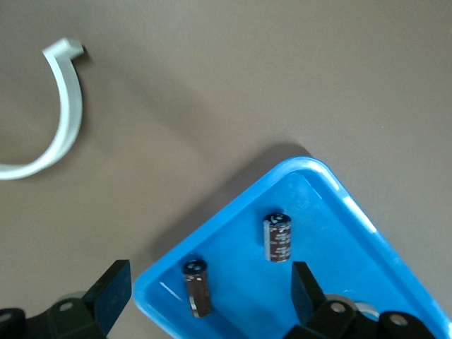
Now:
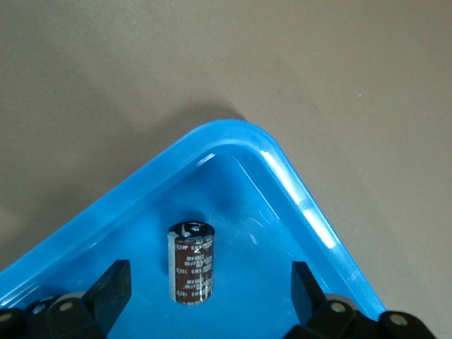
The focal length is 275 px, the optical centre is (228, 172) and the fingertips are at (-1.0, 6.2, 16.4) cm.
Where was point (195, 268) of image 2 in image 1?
[281, 241]
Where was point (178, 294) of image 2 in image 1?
[271, 256]
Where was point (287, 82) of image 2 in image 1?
[334, 128]
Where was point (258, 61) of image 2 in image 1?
[315, 117]
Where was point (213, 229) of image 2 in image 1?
[290, 218]
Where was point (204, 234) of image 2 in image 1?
[285, 221]
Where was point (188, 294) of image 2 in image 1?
[278, 256]
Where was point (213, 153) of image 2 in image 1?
[289, 175]
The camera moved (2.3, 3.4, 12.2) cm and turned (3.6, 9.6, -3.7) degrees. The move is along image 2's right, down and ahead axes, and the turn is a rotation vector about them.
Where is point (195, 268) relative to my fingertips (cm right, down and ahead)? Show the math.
In image 1: (281, 241)
Lens distortion: small
With the camera's turn undone = (281, 241) rotated by (-3.6, -9.6, 3.7) degrees = (230, 260)
Parallax in x = 230 − 195 = 35 px
Pixels from centre = 230 − 228 = 2 px
Depth = (focal length × move right − pixels from centre × move ahead) ÷ parallax = (275 × 2.3 − 2 × 12.2) ÷ 35 = (632.5 − 24.4) ÷ 35 = 608.1 ÷ 35 = 17.4 cm
Right of the camera = (x − centre x) × depth ÷ focal length = (195 − 228) × 17.4 ÷ 275 = -2.1 cm
Down from the camera = (y − centre y) × depth ÷ focal length = (268 − 172) × 17.4 ÷ 275 = 6.1 cm
From the fingertips = (right, down, depth) − fingertips = (-2.1, 6.1, 17.4) − (-1.0, 6.2, 16.4) = (-1.1, -0.1, 1.0) cm
Between the fingers? maybe
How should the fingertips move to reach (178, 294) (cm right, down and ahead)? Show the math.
In image 1: (271, 256)
Lens distortion: small
With the camera's turn undone = (271, 256) rotated by (-3.6, -9.6, 3.7) degrees = (219, 275)
Parallax in x = 219 − 178 = 41 px
Pixels from centre = 219 − 228 = -9 px
Depth = (focal length × move right − pixels from centre × move ahead) ÷ parallax = (275 × 2.3 − (-9) × 12.2) ÷ 41 = (632.5 − (-109.8)) ÷ 41 = 742.3 ÷ 41 = 18.1 cm
Right of the camera = (x − centre x) × depth ÷ focal length = (178 − 228) × 18.1 ÷ 275 = -3.3 cm
Down from the camera = (y − centre y) × depth ÷ focal length = (294 − 172) × 18.1 ÷ 275 = 8.0 cm
From the fingertips = (right, down, depth) − fingertips = (-3.3, 8.0, 18.1) − (-1.0, 6.2, 16.4) = (-2.3, 1.8, 1.7) cm
Between the fingers? no
